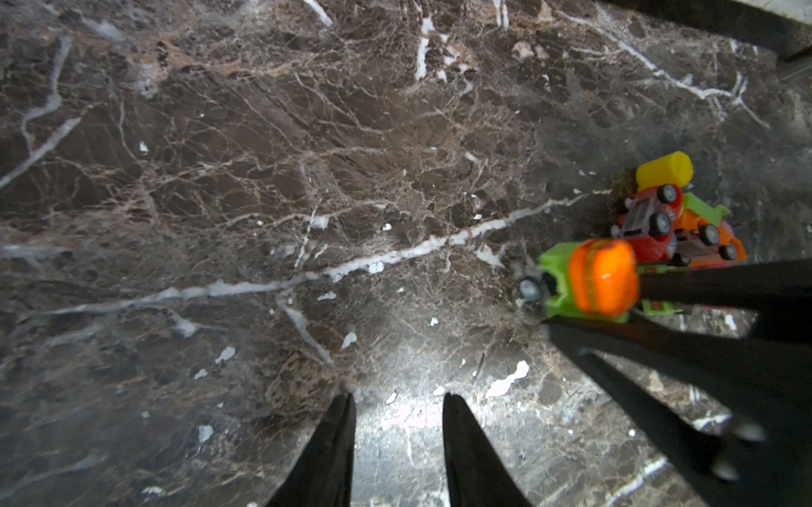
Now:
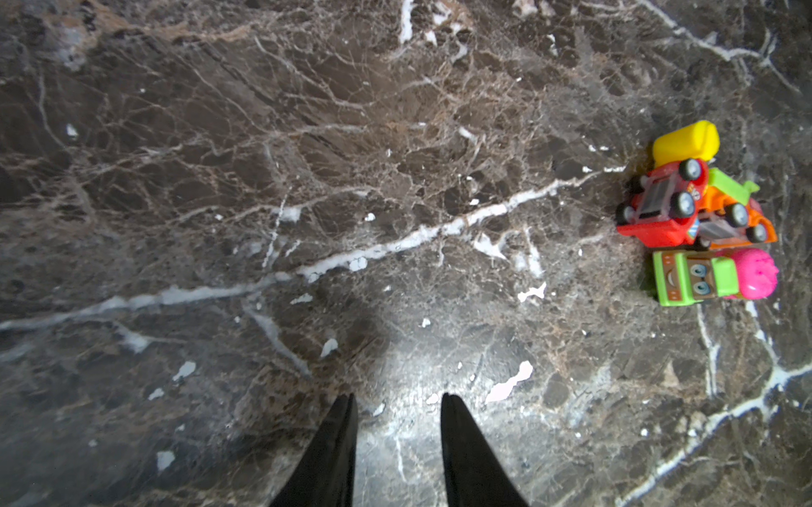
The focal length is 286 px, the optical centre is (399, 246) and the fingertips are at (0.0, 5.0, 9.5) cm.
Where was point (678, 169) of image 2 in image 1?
[656, 193]
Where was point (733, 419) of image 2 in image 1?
[716, 425]
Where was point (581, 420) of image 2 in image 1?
[573, 418]
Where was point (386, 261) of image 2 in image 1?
[400, 266]
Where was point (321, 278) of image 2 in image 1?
[344, 278]
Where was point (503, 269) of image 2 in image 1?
[503, 277]
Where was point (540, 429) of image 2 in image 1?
[535, 425]
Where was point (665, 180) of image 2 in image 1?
[645, 202]
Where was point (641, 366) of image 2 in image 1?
[628, 370]
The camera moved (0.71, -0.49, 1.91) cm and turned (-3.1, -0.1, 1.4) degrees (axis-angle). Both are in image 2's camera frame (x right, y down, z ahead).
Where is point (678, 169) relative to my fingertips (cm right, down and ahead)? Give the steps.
Match in image 1: (656, 193)
Lens distortion: small
Corrected for the turn = (656, 193) rotated by (3.1, 0.1, -1.4) degrees = (658, 170)
Disparity in x = 658 - 678 = -20 px
Pixels from centre = 658 - 399 = 259 px
Depth = (focal length * move right - pixels from centre * move ahead) / disparity = (286 * 0.71 - 259 * 1.91) / (-20) = (203.06 - 494.69) / (-20) = -291.63 / (-20) = 14.6 cm
Right of the camera ≈ 14.3 cm
Down from the camera ≈ -3.7 cm
From the fingertips = (right, down, depth) - fingertips = (14.3, -3.7, 14.6) - (0.0, 5.0, 9.5) = (14.3, -8.7, 5.1) cm
Between the fingers? no
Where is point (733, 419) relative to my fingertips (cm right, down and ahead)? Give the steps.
Match in image 1: (716, 425)
Lens distortion: small
Corrected for the turn = (716, 425) rotated by (3.1, 0.1, -1.4) degrees = (711, 397)
Disparity in x = 711 - 733 = -22 px
Pixels from centre = 711 - 399 = 312 px
Depth = (focal length * move right - pixels from centre * move ahead) / disparity = (286 * 0.71 - 312 * 1.91) / (-22) = (203.06 - 595.92) / (-22) = -392.86 / (-22) = 17.9 cm
Right of the camera ≈ 21.1 cm
Down from the camera ≈ 10.2 cm
From the fingertips = (right, down, depth) - fingertips = (21.1, 10.2, 17.9) - (0.0, 5.0, 9.5) = (21.1, 5.2, 8.4) cm
Between the fingers? no
